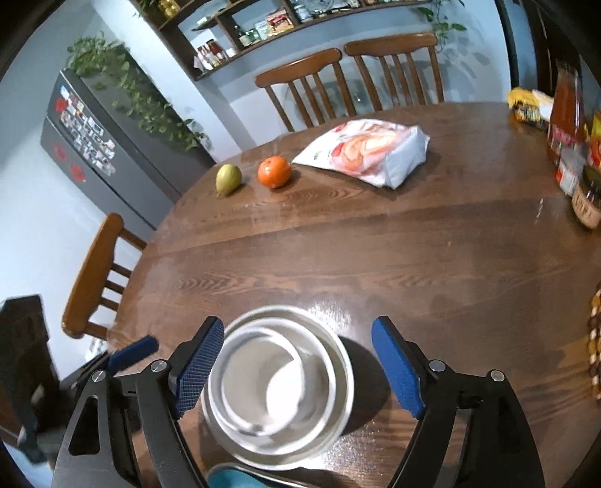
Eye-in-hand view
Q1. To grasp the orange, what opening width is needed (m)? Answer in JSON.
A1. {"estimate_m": 0.058}

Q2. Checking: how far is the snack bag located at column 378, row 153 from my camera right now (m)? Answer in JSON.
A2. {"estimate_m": 0.253}

